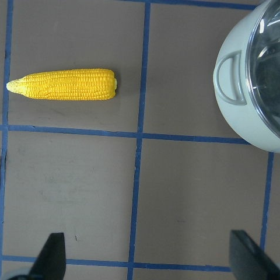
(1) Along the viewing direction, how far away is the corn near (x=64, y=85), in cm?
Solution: 43.3 centimeters
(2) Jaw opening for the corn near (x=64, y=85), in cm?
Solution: 4.8 centimeters
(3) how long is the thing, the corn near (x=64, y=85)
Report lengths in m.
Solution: 0.184 meters
